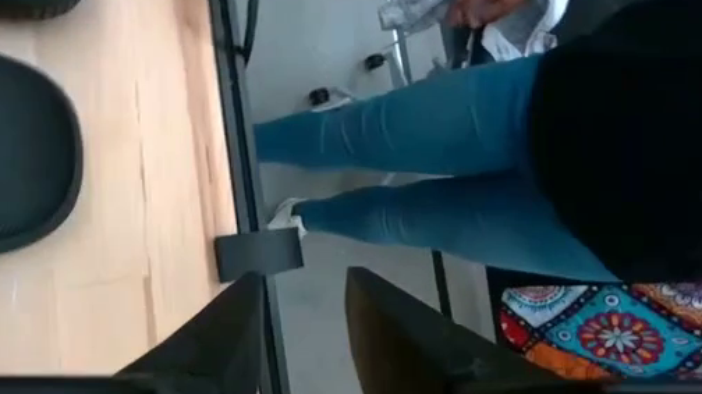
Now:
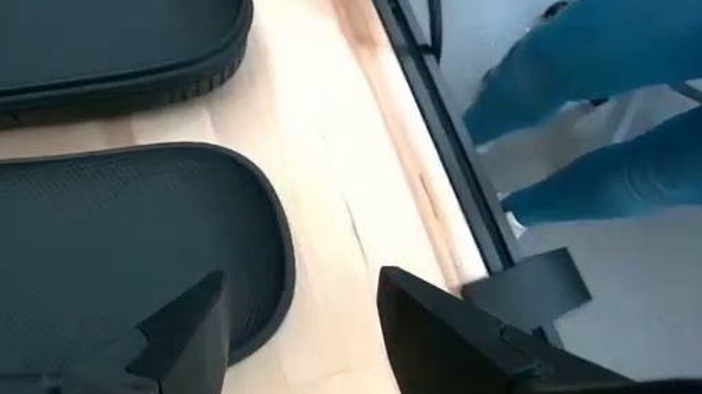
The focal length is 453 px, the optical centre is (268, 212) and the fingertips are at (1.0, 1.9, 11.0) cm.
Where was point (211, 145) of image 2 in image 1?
[31, 66]
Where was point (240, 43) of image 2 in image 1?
out of view
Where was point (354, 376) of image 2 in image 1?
[113, 285]
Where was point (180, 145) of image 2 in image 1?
out of view
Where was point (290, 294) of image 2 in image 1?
[70, 205]
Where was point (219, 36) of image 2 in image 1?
out of view
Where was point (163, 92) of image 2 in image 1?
out of view
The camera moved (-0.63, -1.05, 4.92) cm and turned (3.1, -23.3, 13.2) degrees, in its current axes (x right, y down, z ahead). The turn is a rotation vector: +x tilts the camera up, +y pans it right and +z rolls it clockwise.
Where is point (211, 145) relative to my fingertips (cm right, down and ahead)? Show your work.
Match in image 1: (31, 66)
Lens distortion: small
Without the rotation = (31, 66) rotated by (-3.1, 23.3, -13.2) degrees = (214, 139)
Disparity in y = 139 - 145 = -6 px, too small to triangulate
Depth ≈ 18.3 cm
Right of the camera = (x - centre x) · depth / focal length = (211 - 268) · 18.3 / 453 = -2.3 cm
Down from the camera = (y - centre y) · depth / focal length = (145 - 212) · 18.3 / 453 = -2.7 cm
Offset = (right, down, depth) - fingertips = (-2.3, -2.7, 18.3) - (1.0, 1.9, 11.0) = (-3.3, -4.6, 7.3) cm
If I closed now, would that point be between the fingertips? no
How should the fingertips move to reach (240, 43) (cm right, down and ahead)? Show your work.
Match in image 1: out of view, so can't triangulate
Depth ≈ 18.7 cm
Right of the camera = (x - centre x) · depth / focal length = (240 - 268) · 18.7 / 453 = -1.2 cm
Down from the camera = (y - centre y) · depth / focal length = (43 - 212) · 18.7 / 453 = -7.0 cm
Offset = (right, down, depth) - fingertips = (-1.2, -7.0, 18.7) - (1.0, 1.9, 11.0) = (-2.2, -8.9, 7.7) cm
If I closed now, would that point be between the fingertips? no
